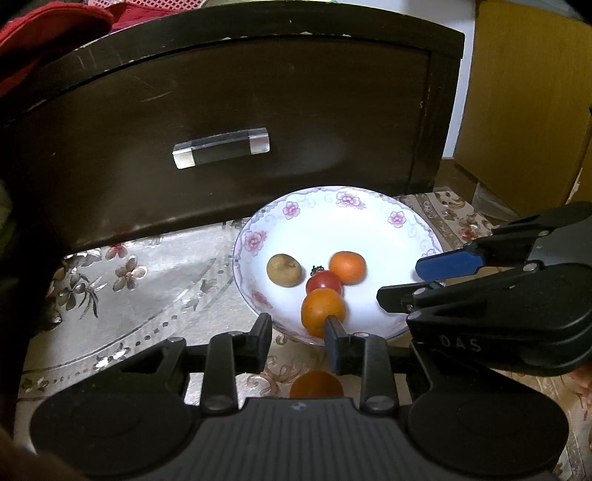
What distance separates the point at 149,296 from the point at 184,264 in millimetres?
48

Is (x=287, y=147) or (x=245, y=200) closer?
(x=287, y=147)

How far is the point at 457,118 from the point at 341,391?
89.4cm

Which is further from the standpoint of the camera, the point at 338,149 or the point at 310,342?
the point at 338,149

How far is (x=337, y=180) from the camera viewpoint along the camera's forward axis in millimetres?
305

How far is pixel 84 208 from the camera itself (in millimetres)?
236

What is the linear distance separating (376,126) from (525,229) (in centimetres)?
19.4

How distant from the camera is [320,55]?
0.200 metres

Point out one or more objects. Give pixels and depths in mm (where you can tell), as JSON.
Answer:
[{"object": "mandarin", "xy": [347, 267], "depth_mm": 215}, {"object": "yellow cabinet", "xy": [525, 93]}, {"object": "brownish fruit", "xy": [284, 270], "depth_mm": 219}, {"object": "orange", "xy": [318, 309], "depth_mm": 175}, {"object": "red tomato", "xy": [324, 282], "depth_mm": 202}, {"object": "shiny handle", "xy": [221, 148], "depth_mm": 228}]

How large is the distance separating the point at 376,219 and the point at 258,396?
0.201 m

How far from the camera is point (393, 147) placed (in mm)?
288

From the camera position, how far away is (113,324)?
0.209 metres

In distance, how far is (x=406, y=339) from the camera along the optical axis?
200mm

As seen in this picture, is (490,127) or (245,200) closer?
(245,200)

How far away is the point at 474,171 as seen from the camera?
27.78 inches

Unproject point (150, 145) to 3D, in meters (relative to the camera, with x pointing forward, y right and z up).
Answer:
(0.220, -0.140, 0.105)

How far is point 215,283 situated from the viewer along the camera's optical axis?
0.801 ft

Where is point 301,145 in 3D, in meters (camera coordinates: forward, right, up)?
(0.263, 0.004, 0.112)
